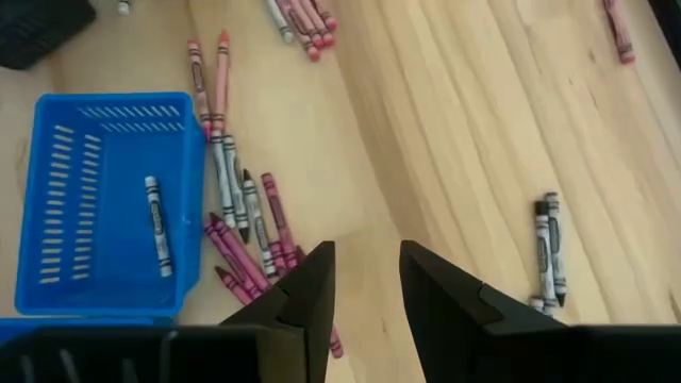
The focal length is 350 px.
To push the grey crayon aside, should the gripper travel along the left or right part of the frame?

left

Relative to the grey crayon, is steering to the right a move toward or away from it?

away from

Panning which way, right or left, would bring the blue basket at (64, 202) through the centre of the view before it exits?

left

